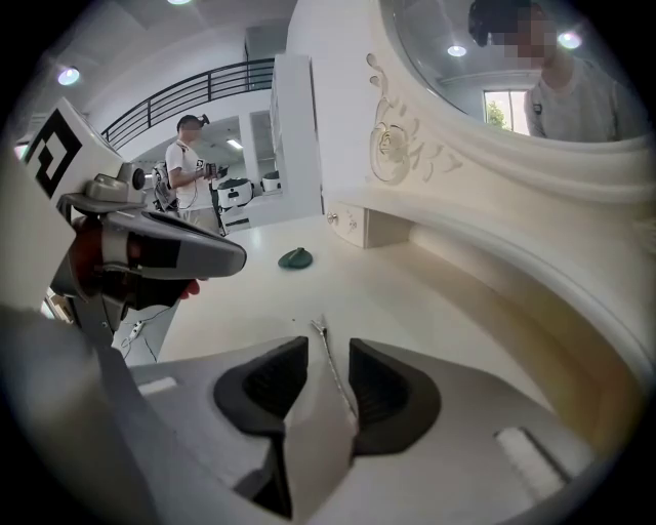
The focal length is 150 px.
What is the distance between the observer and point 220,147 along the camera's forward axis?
256.3cm

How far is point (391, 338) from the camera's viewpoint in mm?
118

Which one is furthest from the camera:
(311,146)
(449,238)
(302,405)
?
(311,146)

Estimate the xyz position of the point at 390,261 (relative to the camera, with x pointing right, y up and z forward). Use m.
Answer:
(0.089, 0.002, 0.223)

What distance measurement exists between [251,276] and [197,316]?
0.305ft

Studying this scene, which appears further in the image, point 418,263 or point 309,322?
point 418,263

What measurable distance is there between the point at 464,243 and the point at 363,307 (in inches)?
7.00

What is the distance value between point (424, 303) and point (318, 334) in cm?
11.5

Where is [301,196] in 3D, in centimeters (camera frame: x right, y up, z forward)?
(-22.1, 51.3, 111.4)

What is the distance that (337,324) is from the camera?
5.37 inches

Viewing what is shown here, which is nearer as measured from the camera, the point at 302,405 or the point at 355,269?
the point at 302,405

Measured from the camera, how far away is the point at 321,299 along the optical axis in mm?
166

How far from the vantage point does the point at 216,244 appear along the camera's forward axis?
9.5 cm

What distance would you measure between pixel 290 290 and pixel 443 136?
29.8 cm

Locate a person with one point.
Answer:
(190, 174)

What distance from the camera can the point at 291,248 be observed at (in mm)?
289

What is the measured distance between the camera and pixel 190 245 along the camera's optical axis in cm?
7.9

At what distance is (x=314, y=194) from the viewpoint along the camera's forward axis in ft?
3.722
